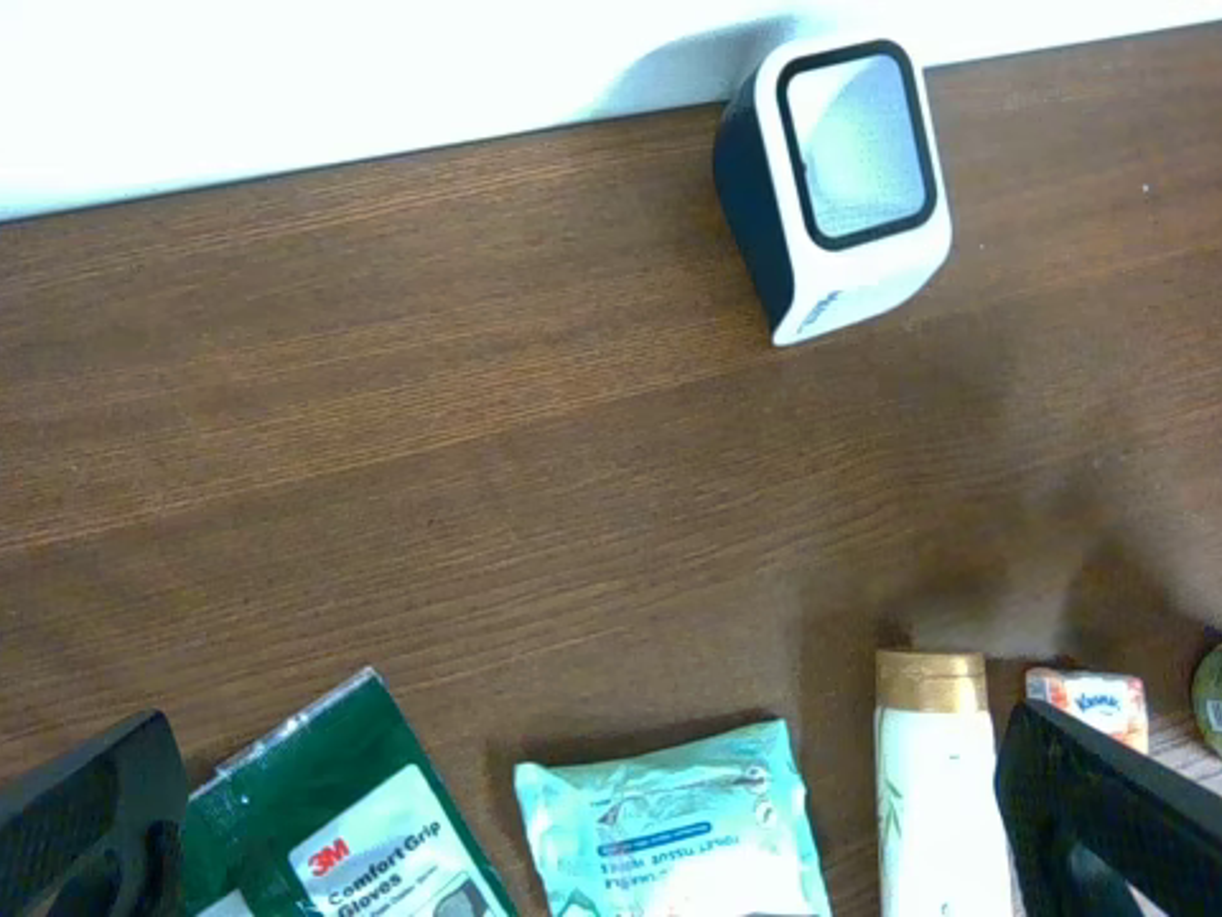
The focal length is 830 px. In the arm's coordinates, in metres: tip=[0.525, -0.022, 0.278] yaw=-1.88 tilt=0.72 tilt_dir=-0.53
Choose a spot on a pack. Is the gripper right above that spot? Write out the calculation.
Pack: pixel (670, 831)
Where the gripper would land: (473, 684)
Gap right in the picture ≈ 0.081 m
Gap up in the picture ≈ -0.058 m
Picture right, in the arm's axes = (cos(yaw), sin(yaw)) = (cos(-1.88), sin(-1.88)) = (-0.304, -0.953)
Picture up, in the arm's axes = (-sin(yaw), cos(yaw)) = (0.953, -0.304)
Move = gap right · picture right + gap up · picture up = 0.081 · (-0.304, -0.953) + (-0.058) · (0.953, -0.304) = (-0.080, -0.060) m
New position = tip + move = (0.525, -0.022) + (-0.080, -0.060) = (0.445, -0.082) m
Distance to move = √((-0.080)² + (-0.060)²) = 0.100 m
Lined up (within 0.02 m)? 0.100 ≥ 0.02, so no
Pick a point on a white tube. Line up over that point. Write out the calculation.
White tube: pixel (945, 869)
Where the gripper would land: (473, 684)
Gap right in the picture ≈ 0.204 m
Gap up in the picture ≈ -0.078 m
Picture right, in the arm's axes = (cos(yaw), sin(yaw)) = (cos(-1.88), sin(-1.88)) = (-0.304, -0.953)
Picture up, in the arm's axes = (-sin(yaw), cos(yaw)) = (0.953, -0.304)
Move = gap right · picture right + gap up · picture up = 0.204 · (-0.304, -0.953) + (-0.078) · (0.953, -0.304) = (-0.136, -0.171) m
New position = tip + move = (0.525, -0.022) + (-0.136, -0.171) = (0.389, -0.193) m
Distance to move = √((-0.136)² + (-0.171)²) = 0.218 m
Lined up before the move (within 0.02 m)? 0.218 ≥ 0.02, so no
